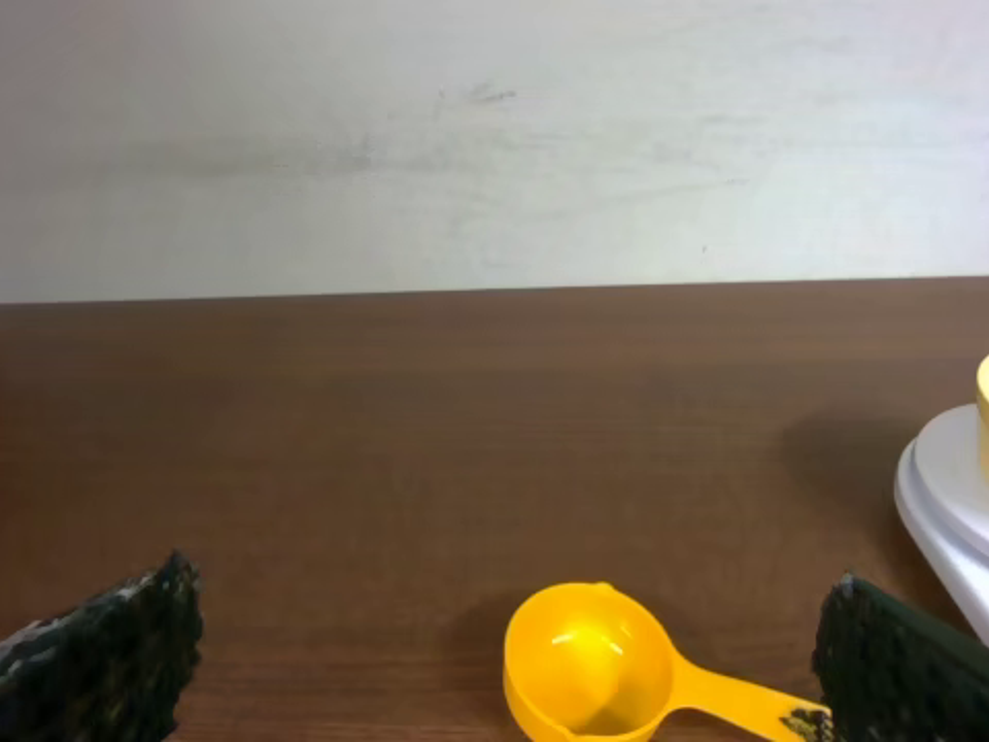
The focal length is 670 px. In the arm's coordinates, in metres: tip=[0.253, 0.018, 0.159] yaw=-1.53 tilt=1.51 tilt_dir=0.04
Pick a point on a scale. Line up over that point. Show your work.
Scale: at (961, 524)
Where the gripper would land: below the picture
Error right in the picture ≈ 0.190 m
Error up in the picture ≈ 0.157 m
Picture right, in the arm's axes = (cos(yaw), sin(yaw)) = (cos(-1.53), sin(-1.53)) = (0.041, -0.999)
Picture up, in the arm's axes = (-sin(yaw), cos(yaw)) = (0.999, 0.041)
Move = error right × picture right + error up × picture up = 0.190 × (0.041, -0.999) + 0.157 × (0.999, 0.041) = (0.165, -0.183) m
Goal = tip + move = (0.253, 0.018) + (0.165, -0.183) = (0.418, -0.165) m
Length of the move = √(0.165² + (-0.183)²) = 0.246 m
Lined up already (within 0.02 m)? 0.246 ≥ 0.02, so no
